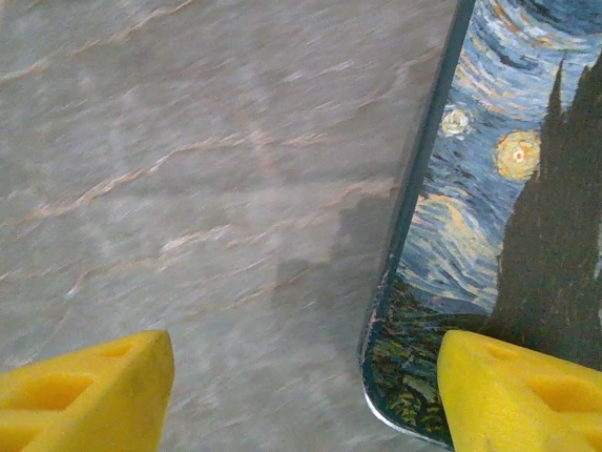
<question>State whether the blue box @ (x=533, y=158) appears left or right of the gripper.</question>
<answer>right</answer>
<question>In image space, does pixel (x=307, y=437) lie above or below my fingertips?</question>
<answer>below</answer>
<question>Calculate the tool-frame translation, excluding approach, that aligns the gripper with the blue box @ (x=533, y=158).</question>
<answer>5.0cm right, 4.0cm up</answer>
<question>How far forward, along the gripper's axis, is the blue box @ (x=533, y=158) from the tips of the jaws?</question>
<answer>1.7cm</answer>
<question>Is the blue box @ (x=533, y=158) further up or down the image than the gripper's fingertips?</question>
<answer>up</answer>
